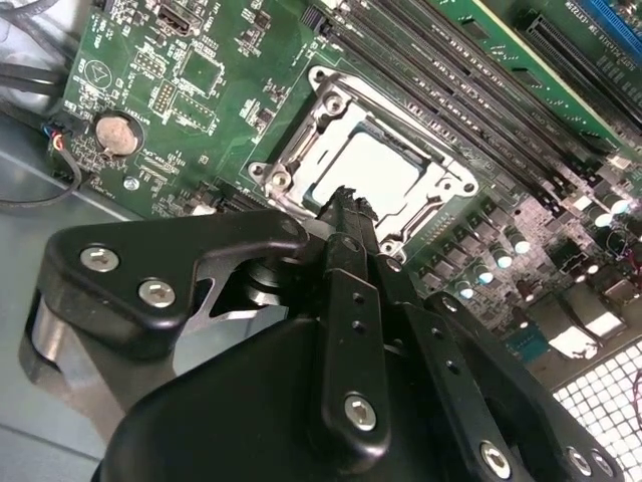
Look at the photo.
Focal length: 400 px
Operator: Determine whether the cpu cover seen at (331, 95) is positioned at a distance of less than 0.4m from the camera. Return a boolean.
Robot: true
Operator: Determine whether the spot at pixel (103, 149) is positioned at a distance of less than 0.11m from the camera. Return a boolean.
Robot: false
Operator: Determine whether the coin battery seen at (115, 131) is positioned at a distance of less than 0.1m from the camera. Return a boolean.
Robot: false
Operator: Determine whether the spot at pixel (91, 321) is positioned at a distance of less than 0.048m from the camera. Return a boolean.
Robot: false
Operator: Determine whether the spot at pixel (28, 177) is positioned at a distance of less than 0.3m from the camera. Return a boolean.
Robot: true
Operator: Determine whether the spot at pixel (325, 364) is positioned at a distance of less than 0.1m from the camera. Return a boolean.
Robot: true
